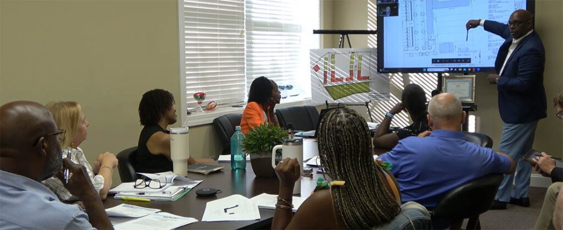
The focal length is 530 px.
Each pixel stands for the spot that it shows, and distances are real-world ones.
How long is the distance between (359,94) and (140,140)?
125 inches

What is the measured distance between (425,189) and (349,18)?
424 cm

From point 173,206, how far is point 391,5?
3829 millimetres

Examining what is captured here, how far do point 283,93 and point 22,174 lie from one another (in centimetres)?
465

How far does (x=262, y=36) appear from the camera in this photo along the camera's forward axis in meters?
5.67

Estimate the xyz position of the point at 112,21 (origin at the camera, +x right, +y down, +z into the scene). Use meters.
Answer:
(-1.26, -0.70, 3.98)

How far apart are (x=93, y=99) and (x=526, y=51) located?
3428mm

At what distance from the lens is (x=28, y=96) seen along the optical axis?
3.47 meters

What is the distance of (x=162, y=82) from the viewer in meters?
4.41

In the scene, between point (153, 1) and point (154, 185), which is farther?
point (153, 1)

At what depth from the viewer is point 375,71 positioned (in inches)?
230

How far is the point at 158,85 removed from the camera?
4.38 meters

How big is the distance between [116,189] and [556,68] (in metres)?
4.22

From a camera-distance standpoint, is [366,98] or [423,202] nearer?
[423,202]

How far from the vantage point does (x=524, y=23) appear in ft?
14.5

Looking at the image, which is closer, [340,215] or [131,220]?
[340,215]

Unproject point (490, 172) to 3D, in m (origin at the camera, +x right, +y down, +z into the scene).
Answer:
(0.97, 0.27, 2.46)

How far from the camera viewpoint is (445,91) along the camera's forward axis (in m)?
5.20

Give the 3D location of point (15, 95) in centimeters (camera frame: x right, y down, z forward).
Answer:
(-170, -12, 339)

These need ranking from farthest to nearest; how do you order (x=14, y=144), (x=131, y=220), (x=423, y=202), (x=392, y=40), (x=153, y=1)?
1. (x=392, y=40)
2. (x=153, y=1)
3. (x=423, y=202)
4. (x=131, y=220)
5. (x=14, y=144)

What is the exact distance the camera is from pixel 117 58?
404cm

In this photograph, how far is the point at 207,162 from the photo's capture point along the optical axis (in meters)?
3.32

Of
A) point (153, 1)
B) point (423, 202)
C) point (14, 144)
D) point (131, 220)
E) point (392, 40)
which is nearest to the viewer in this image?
point (14, 144)
